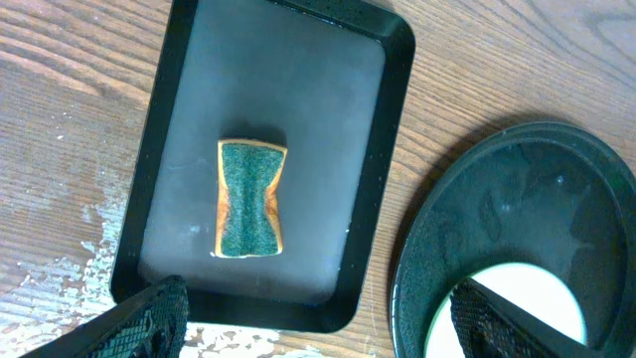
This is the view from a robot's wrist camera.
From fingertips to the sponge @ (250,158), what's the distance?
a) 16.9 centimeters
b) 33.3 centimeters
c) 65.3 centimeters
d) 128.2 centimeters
a

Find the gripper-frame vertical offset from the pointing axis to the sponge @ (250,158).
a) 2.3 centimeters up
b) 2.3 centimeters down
b

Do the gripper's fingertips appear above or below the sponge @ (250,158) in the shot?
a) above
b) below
b

